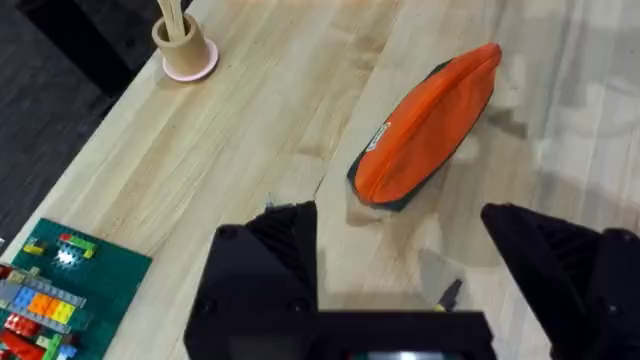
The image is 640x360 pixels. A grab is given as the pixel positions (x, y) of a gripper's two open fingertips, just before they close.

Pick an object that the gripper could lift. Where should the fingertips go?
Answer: [[70, 260], [88, 231]]

